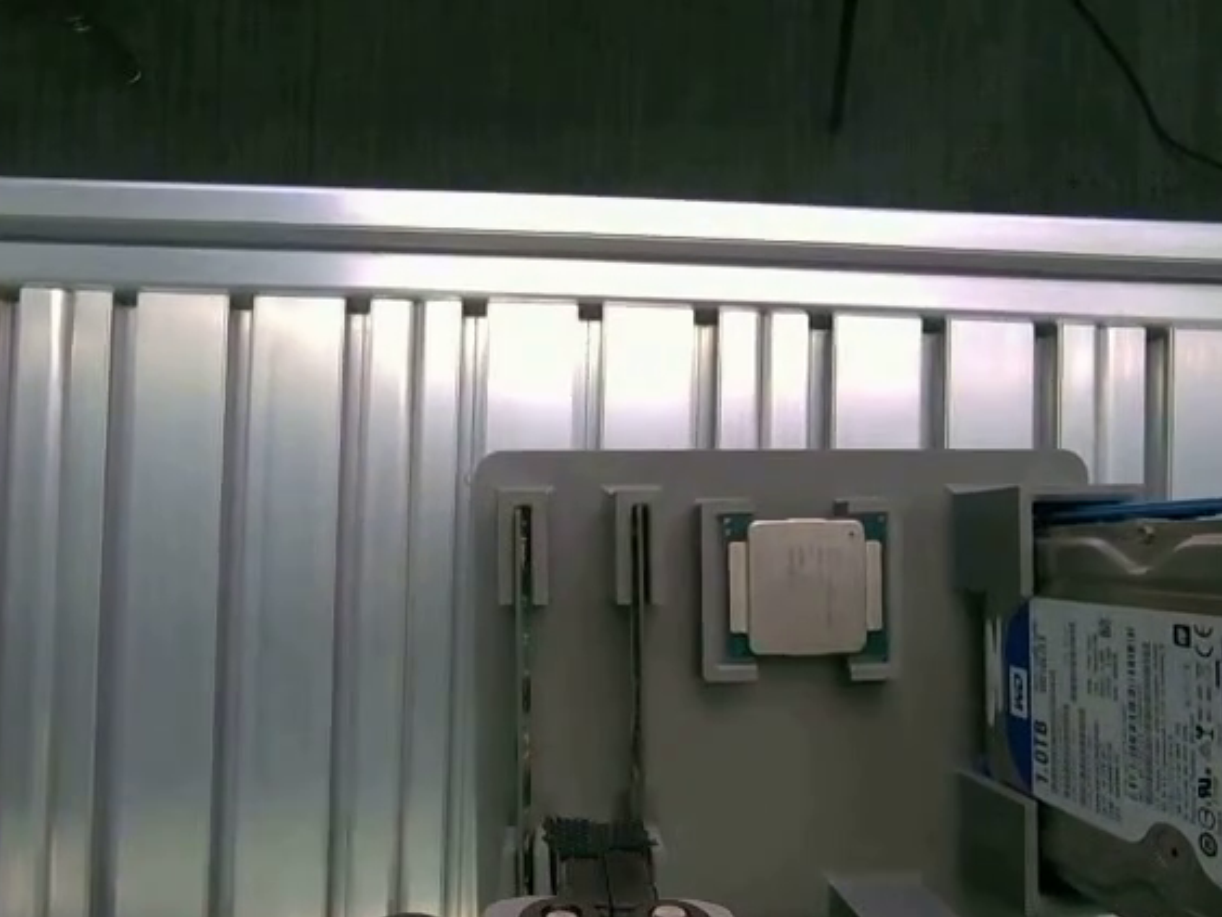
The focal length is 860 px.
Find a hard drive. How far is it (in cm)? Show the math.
Pixel: (1116, 675)
Edges: (1117, 506), (1117, 913)
Apparent span = 913 − 506 = 407 px
Real span ≈ 10.6 cm
Distance = focal length × real span / apparent span = 860 × 10.6 / 407 = 22.4 cm
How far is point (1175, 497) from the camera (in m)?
0.295
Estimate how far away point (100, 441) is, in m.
0.287
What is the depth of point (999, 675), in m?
0.269
